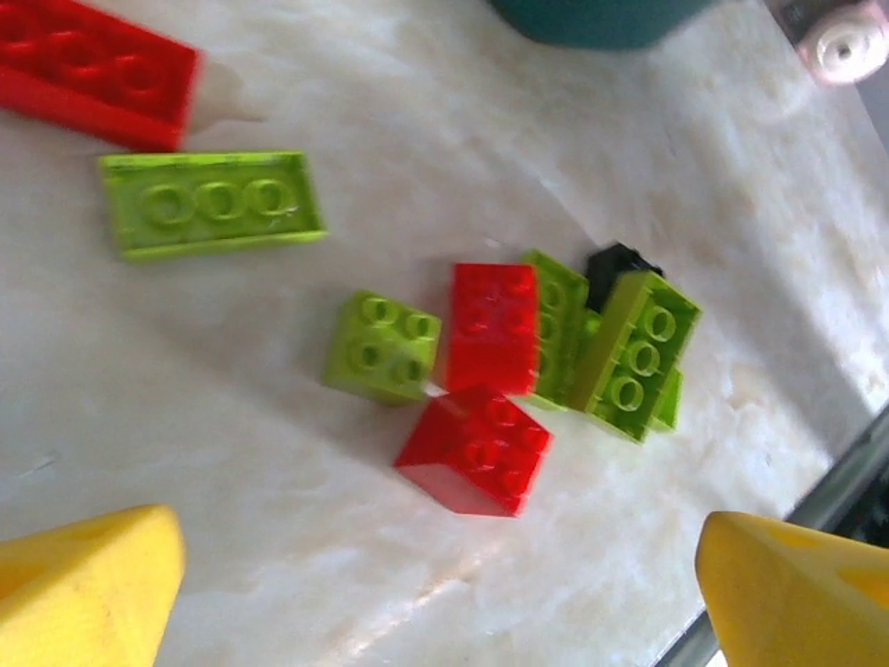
Query: Which is nearer the gripper, the black brick at (618, 261) or the small lime brick at (382, 345)?
Result: small lime brick
Query: Which is nearer the gripper, the long red brick at (90, 70) or the flat lime plate at (211, 203)?
Result: flat lime plate
